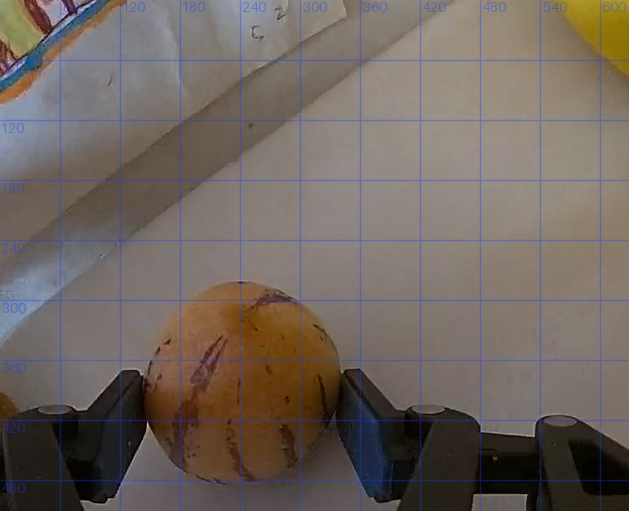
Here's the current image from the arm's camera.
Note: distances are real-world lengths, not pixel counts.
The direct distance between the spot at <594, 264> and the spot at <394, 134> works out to 89 millimeters.
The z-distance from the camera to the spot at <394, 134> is 223 millimeters.
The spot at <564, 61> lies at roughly 221 millimeters from the camera.
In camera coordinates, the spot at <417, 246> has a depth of 193 millimeters.
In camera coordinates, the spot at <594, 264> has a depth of 172 millimeters.
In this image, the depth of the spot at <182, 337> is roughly 123 millimeters.
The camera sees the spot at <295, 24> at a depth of 218 millimeters.
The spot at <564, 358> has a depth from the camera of 160 millimeters.
